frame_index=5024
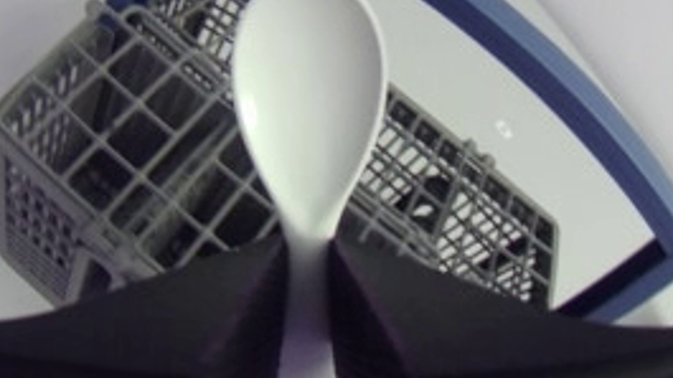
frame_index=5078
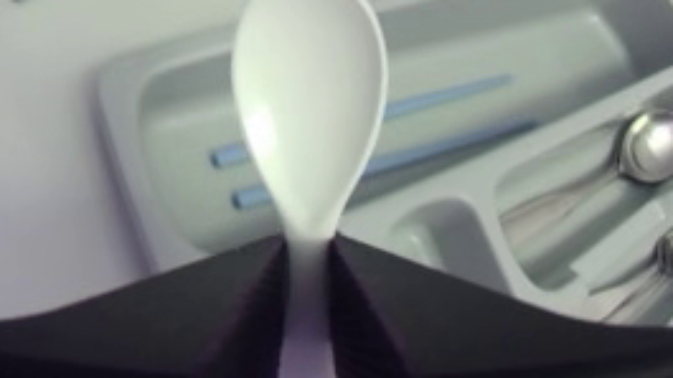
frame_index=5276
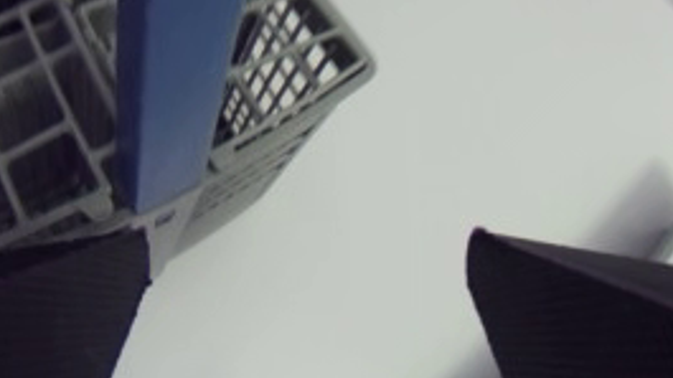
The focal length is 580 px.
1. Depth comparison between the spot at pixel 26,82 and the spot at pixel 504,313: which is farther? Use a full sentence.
Comparing the spot at pixel 504,313 and the spot at pixel 26,82, the more distant object is the spot at pixel 26,82.
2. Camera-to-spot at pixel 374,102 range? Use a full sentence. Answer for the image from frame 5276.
Looking through the camera, the spot at pixel 374,102 is about 31.4 centimetres away.
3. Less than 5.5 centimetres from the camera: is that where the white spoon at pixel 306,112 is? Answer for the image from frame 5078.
nope
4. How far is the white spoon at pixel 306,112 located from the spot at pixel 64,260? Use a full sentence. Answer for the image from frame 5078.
In the real scene, the white spoon at pixel 306,112 and the spot at pixel 64,260 are separated by 14.2 centimetres, point to point.
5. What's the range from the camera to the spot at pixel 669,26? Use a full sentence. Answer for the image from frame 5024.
Measured from the camera, the spot at pixel 669,26 is 60.9 centimetres away.
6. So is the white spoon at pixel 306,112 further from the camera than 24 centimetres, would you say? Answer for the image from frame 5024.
nope
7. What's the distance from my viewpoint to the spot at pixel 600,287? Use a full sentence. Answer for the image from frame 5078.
The range from the camera to the spot at pixel 600,287 is 29.4 centimetres.
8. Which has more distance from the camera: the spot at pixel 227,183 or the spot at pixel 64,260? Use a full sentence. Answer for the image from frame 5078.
Comparing the spot at pixel 64,260 with the spot at pixel 227,183, the object at greater depth is the spot at pixel 227,183.
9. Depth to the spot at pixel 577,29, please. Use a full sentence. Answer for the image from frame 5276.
Along the camera's viewing axis, the spot at pixel 577,29 is 41.4 centimetres out.
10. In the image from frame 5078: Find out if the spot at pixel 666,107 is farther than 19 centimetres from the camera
yep
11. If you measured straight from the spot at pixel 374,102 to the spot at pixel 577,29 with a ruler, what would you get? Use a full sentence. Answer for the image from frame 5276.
The distance of the spot at pixel 374,102 from the spot at pixel 577,29 is about 21.0 centimetres.
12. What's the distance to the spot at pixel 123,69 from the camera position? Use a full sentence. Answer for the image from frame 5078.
The estimated depth of the spot at pixel 123,69 from the camera is 19.8 centimetres.
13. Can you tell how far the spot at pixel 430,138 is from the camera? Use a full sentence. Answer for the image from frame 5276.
From where the picture was taken, the spot at pixel 430,138 is about 31.9 centimetres away.
